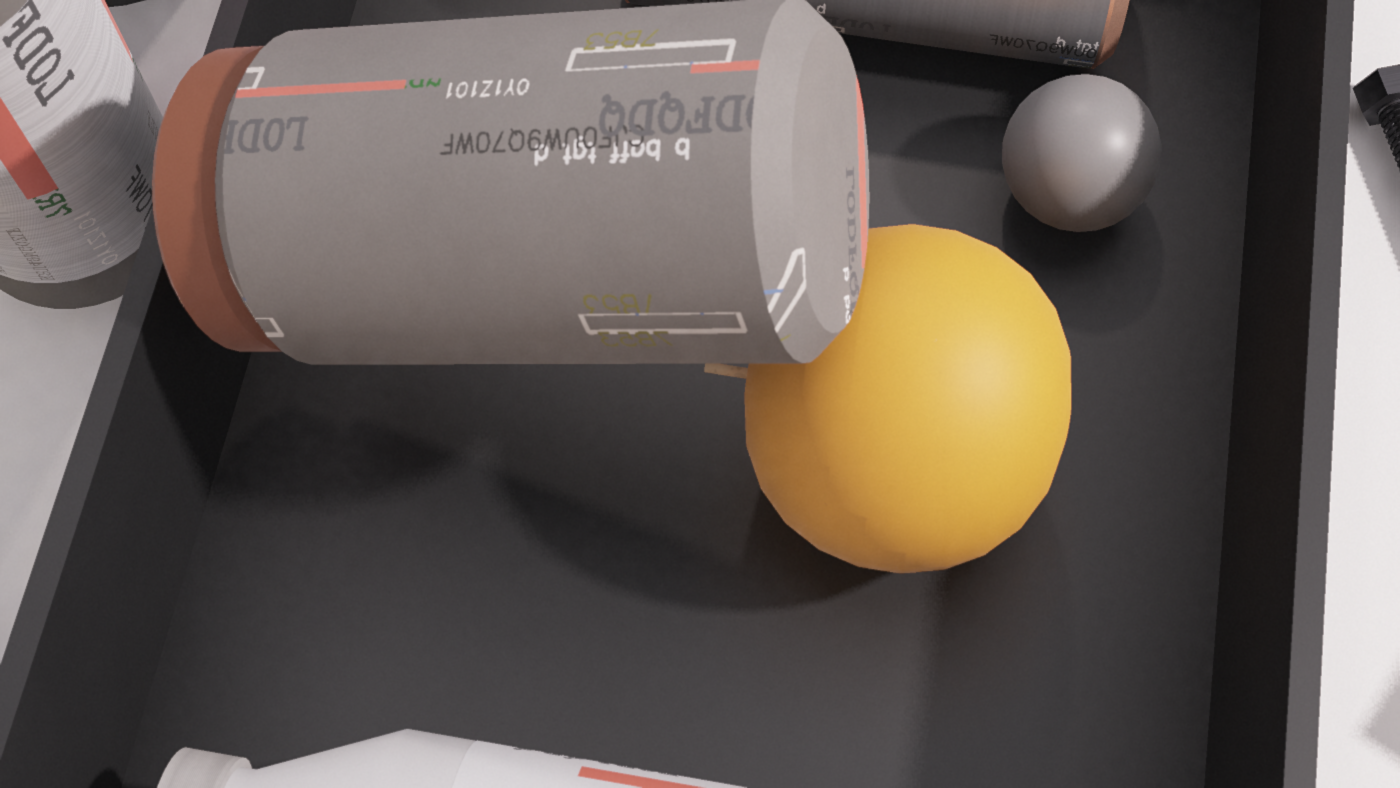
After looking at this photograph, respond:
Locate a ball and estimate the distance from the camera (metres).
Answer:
(1081,153), 0.469 metres

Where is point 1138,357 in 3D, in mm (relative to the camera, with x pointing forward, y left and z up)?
(487, -112, 9)

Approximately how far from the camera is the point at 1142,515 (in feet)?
1.540

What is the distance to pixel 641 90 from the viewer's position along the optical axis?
0.359 metres

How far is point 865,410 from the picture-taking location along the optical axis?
0.402 m

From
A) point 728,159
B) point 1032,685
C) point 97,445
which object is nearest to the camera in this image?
point 728,159

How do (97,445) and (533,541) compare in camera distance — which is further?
(533,541)

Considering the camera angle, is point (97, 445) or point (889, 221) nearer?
point (97, 445)

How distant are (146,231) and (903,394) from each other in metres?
0.170

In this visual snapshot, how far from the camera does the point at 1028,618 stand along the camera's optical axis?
0.459 metres

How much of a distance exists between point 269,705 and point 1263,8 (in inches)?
12.63

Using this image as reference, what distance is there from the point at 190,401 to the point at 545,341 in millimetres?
112

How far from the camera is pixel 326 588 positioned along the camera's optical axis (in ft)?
1.523

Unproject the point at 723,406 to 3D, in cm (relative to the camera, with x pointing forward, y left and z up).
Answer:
(48.2, -0.6, -0.3)

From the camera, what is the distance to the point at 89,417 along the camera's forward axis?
1.328 ft

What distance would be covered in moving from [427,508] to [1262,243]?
21.7 centimetres

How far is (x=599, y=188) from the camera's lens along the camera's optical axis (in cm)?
35.9

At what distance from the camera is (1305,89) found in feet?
1.484
